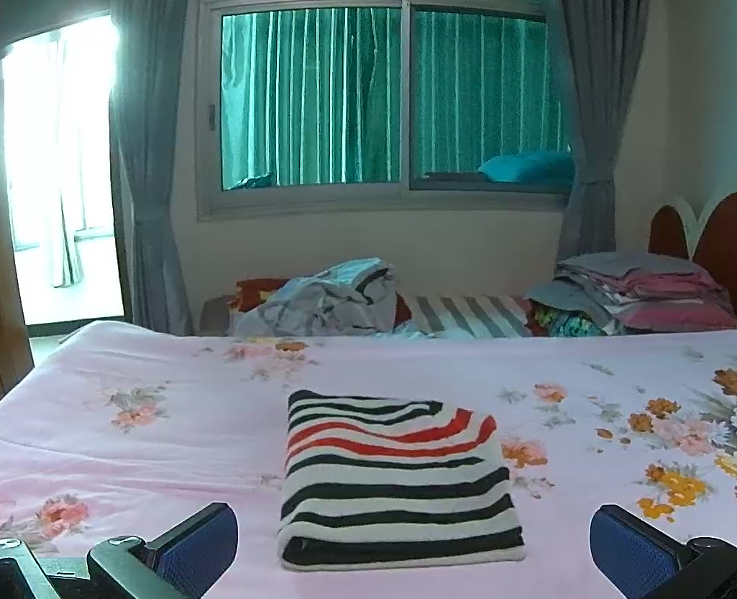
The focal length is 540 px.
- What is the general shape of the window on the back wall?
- The window is rectangular.
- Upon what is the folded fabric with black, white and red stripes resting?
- It is resting on a pink bedsheet with a floral pattern.
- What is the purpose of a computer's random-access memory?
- It temporarily holds the data and programs that the computer is actively using.
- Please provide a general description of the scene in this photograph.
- The photograph shows a bedroom with a folded, striped textile in the foreground and the two jaws of a gripper at the lower edge. Further back, there are piles of fabric, a wide window and grey curtains. Bright light enters through an opening on the left.
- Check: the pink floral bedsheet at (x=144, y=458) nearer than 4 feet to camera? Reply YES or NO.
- YES
